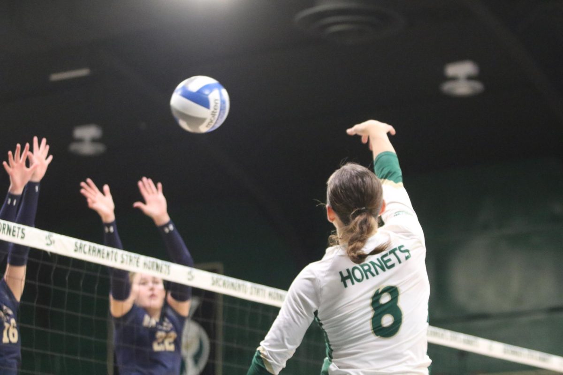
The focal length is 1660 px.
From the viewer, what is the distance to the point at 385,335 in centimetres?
528

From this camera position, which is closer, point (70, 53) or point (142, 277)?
point (142, 277)

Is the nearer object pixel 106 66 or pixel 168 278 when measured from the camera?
pixel 168 278

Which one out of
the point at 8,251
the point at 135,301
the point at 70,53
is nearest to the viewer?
the point at 8,251

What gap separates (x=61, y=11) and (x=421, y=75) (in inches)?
213

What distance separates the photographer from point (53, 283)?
2990 centimetres

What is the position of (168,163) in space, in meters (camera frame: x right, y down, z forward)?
(-1.82, -0.38, 26.73)

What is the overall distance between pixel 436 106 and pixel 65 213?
33.1 ft

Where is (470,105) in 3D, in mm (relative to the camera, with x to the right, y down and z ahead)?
(2555, -1105, 22383)

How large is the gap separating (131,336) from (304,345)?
12.4 metres

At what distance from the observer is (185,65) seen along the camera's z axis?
2092 cm

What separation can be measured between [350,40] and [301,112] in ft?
23.4

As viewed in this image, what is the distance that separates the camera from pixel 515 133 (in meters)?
23.6

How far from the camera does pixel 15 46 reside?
19137 mm

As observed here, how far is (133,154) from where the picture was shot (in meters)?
26.4

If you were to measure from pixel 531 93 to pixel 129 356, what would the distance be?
1060 centimetres

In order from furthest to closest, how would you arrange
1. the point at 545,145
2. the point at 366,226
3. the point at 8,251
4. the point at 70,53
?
the point at 545,145, the point at 70,53, the point at 8,251, the point at 366,226

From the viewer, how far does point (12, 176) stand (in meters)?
10.5

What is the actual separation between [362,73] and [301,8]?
10.8ft

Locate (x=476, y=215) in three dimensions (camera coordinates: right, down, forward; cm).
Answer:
(294, 42, 2502)

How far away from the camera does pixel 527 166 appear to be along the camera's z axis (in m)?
24.6

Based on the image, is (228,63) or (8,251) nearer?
(8,251)

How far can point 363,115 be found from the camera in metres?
23.9
